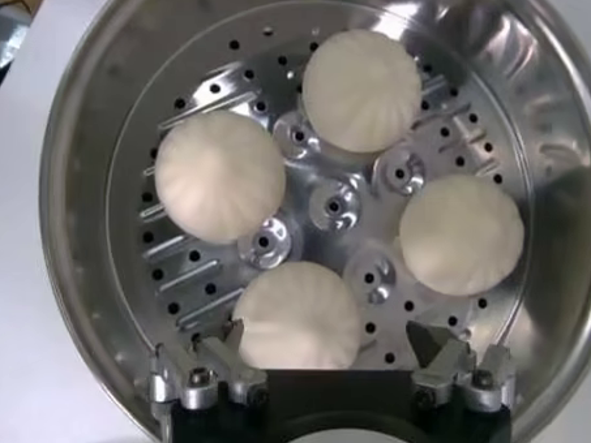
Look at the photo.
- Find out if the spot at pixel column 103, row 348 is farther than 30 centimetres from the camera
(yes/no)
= No
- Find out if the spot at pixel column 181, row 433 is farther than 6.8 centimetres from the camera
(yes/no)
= Yes
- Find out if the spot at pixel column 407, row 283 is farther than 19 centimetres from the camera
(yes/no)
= Yes
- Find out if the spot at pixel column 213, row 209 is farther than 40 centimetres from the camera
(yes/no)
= No
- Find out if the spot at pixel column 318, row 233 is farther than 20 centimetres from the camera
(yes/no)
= Yes
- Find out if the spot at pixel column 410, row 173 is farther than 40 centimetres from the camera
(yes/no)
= No
